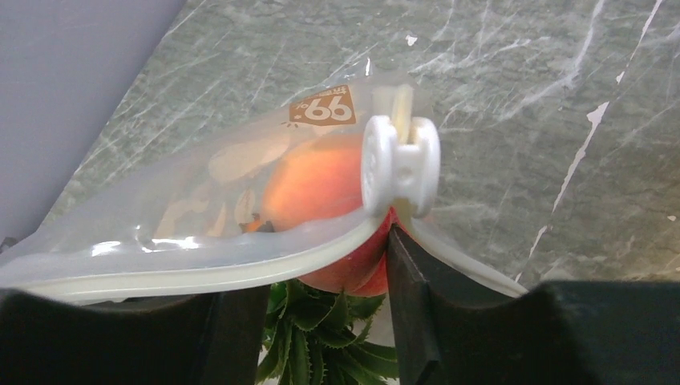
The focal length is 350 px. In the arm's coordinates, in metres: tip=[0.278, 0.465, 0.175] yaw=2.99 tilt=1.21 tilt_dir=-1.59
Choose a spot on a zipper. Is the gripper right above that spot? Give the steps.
Zipper: at (200, 276)
Where the gripper would land: (402, 268)
Gap right in the picture ≈ -0.011 m
Gap up in the picture ≈ -0.021 m
Picture right, in the arm's axes = (cos(yaw), sin(yaw)) = (cos(2.99), sin(2.99)) = (-0.989, 0.151)
Picture up, in the arm's axes = (-sin(yaw), cos(yaw)) = (-0.151, -0.989)
Move = gap right × picture right + gap up × picture up = -0.011 × (-0.989, 0.151) + (-0.021) × (-0.151, -0.989) = (0.014, 0.019) m
Goal = tip + move = (0.278, 0.465) + (0.014, 0.019) = (0.292, 0.484) m
Length of the move = √(0.014² + 0.019²) = 0.024 m
Lined up (within 0.02 m)? 0.024 ≥ 0.02, so no
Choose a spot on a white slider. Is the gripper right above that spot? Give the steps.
White slider: at (399, 165)
Where the gripper would land: (402, 268)
Gap right in the picture ≈ 0.036 m
Gap up in the picture ≈ 0.015 m
Picture right, in the arm's axes = (cos(yaw), sin(yaw)) = (cos(2.99), sin(2.99)) = (-0.989, 0.151)
Picture up, in the arm's axes = (-sin(yaw), cos(yaw)) = (-0.151, -0.989)
Move = gap right × picture right + gap up × picture up = 0.036 × (-0.989, 0.151) + 0.015 × (-0.151, -0.989) = (-0.038, -0.009) m
Goal = tip + move = (0.278, 0.465) + (-0.038, -0.009) = (0.240, 0.456) m
Length of the move = √((-0.038)² + (-0.009)²) = 0.039 m
Lined up (within 0.02 m)? 0.039 ≥ 0.02, so no
